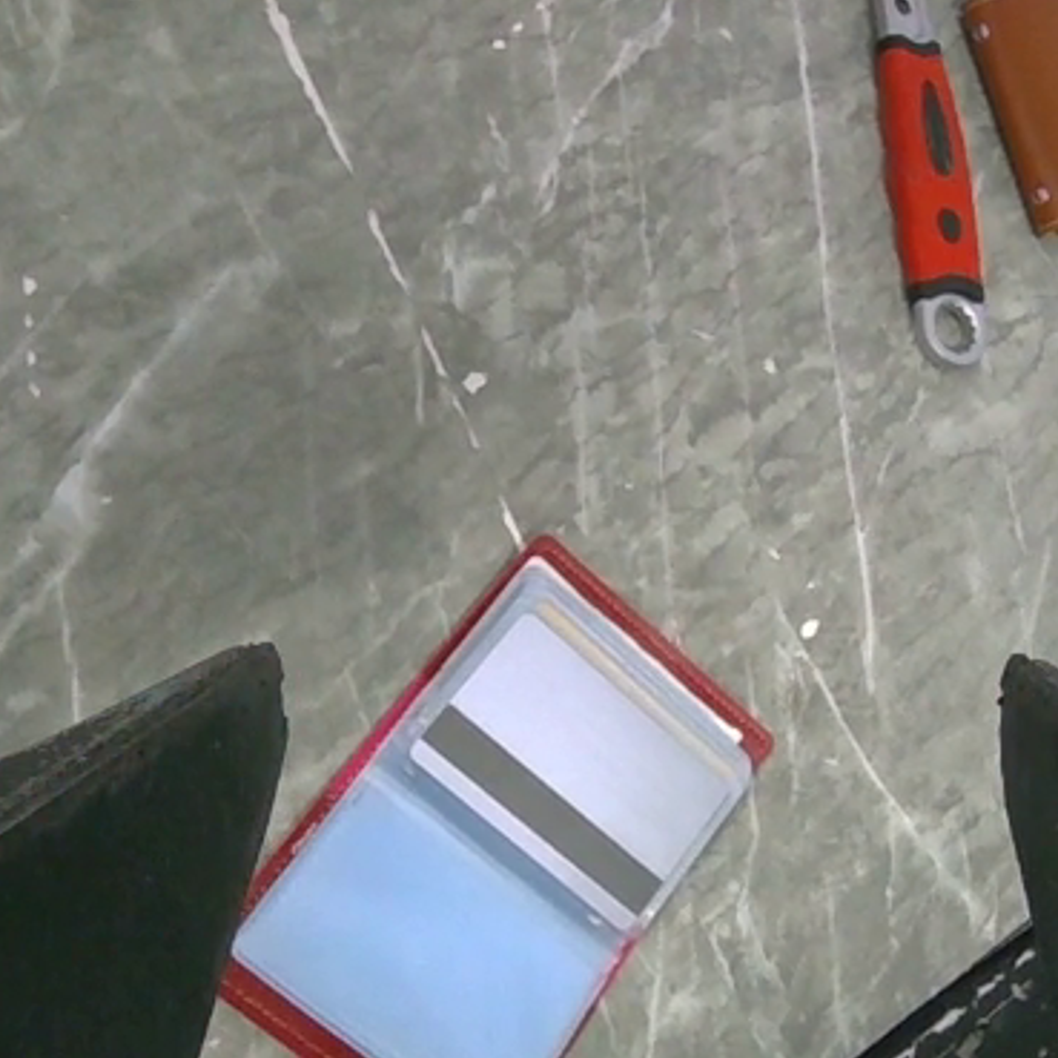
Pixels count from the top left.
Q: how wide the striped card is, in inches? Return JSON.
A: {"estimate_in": 2.3}
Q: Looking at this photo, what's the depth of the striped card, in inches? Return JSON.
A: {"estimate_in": 14.5}
